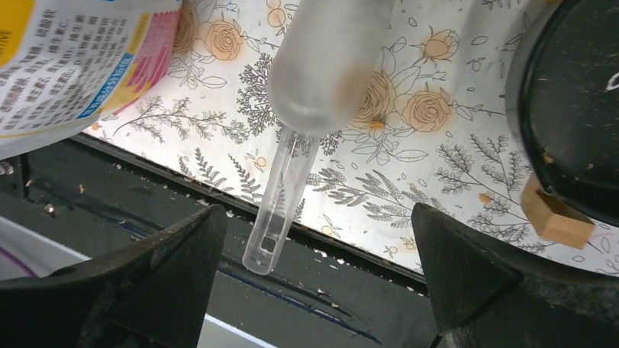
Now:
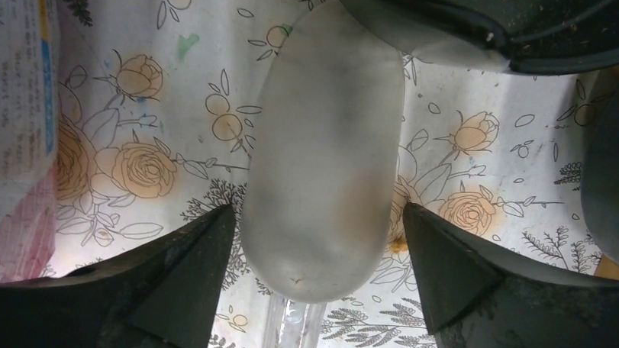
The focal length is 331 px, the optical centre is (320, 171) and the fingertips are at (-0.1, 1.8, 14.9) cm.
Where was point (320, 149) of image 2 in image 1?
[328, 37]
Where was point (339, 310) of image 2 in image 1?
[327, 169]
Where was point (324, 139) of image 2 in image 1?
[333, 31]
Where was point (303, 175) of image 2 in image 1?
[314, 52]
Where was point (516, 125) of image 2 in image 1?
[472, 43]
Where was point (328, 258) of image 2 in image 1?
[320, 106]
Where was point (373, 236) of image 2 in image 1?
[351, 103]
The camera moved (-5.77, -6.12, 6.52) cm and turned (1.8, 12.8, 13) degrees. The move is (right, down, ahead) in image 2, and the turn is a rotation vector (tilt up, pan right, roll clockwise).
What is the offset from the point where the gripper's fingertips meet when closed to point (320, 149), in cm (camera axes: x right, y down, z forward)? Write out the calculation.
In image 1: (328, 37)
Lens distortion: small
Corrected for the turn = (328, 37) rotated by (-1.8, -12.8, -13) degrees = (224, 55)
Parallax in x = 224 − 320 = -96 px
Pixels from centre = 224 − 320 = -96 px
Depth = (focal length × move right − pixels from centre × move ahead) ÷ parallax = (331 × (-5.77) − (-96) × 6.52) ÷ (-96) = (-1909.87 − (-625.92)) ÷ (-96) = -1283.95 ÷ (-96) = 13.4 cm
Right of the camera = (x − centre x) × depth ÷ focal length = (320 − 320) × 13.4 ÷ 331 = 0.0 cm
Down from the camera = (y − centre y) × depth ÷ focal length = (149 − 171) × 13.4 ÷ 331 = -0.9 cm
From the fingertips = (right, down, depth) − fingertips = (0.0, -0.9, 13.4) − (-0.1, 1.8, 14.9) = (0.1, -2.7, -1.5) cm
Between the fingers? no
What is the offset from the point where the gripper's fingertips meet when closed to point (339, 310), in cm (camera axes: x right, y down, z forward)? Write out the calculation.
In image 1: (327, 169)
Lens distortion: small
Corrected for the turn = (327, 169) rotated by (-1.8, -12.8, -13) degrees = (253, 186)
Parallax in y = 186 − 310 = -124 px
Pixels from centre = 186 − 171 = 15 px
Depth = (focal length × move down − pixels from centre × move ahead) ÷ parallax = (331 × (-6.12) − 15 × 6.52) ÷ (-124) = (-2025.72 − 97.8) ÷ (-124) = -2123.52 ÷ (-124) = 17.1 cm
Right of the camera = (x − centre x) × depth ÷ focal length = (339 − 320) × 17.1 ÷ 331 = 1.0 cm
Down from the camera = (y − centre y) × depth ÷ focal length = (310 − 171) × 17.1 ÷ 331 = 7.2 cm
From the fingertips = (right, down, depth) − fingertips = (1.0, 7.2, 17.1) − (-0.1, 1.8, 14.9) = (1.1, 5.4, 2.2) cm
Between the fingers? no
